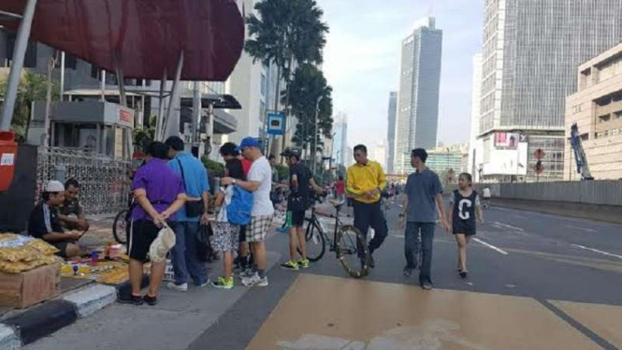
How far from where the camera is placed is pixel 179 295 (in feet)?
24.9

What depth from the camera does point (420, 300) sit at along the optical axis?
793 centimetres

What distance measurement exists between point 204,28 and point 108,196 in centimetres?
538

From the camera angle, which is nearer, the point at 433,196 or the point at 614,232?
the point at 433,196

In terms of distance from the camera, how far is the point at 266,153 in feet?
90.9

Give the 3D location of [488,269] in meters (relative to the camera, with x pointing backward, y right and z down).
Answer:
(-11.18, 3.09, 1.64)

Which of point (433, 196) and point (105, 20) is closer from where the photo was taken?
point (433, 196)

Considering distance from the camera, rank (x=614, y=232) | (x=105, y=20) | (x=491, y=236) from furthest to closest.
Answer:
(x=614, y=232), (x=491, y=236), (x=105, y=20)

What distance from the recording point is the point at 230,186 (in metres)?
8.09

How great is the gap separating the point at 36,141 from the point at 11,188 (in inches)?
806

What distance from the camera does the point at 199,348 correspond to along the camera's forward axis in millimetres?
5559

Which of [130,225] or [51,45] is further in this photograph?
[51,45]

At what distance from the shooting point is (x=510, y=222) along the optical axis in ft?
91.7

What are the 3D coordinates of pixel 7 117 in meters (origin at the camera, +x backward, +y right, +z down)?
(-10.35, -4.88, -0.93)

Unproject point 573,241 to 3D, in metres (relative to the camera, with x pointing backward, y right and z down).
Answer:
(-18.38, 7.51, 1.91)

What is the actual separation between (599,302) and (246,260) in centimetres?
479

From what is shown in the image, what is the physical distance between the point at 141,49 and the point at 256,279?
11.1 m

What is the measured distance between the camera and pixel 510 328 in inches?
261

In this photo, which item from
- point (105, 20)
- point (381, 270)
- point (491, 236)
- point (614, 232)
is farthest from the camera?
point (614, 232)

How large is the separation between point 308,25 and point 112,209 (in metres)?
35.5

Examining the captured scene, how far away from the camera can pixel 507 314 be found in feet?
24.0

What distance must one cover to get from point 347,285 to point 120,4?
9.14 m

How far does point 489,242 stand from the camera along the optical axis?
16.6m
